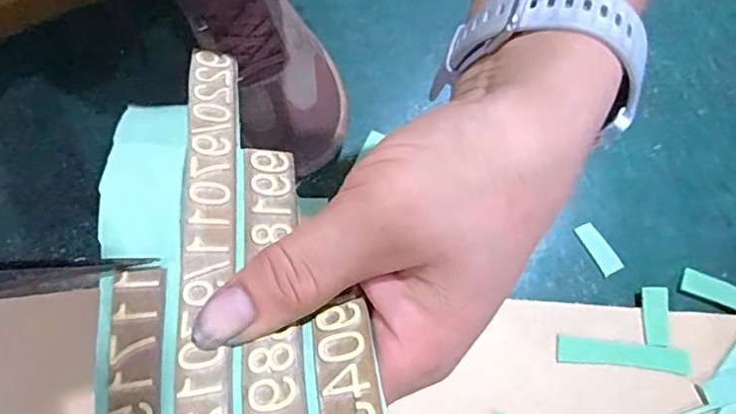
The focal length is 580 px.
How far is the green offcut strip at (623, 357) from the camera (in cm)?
47.5
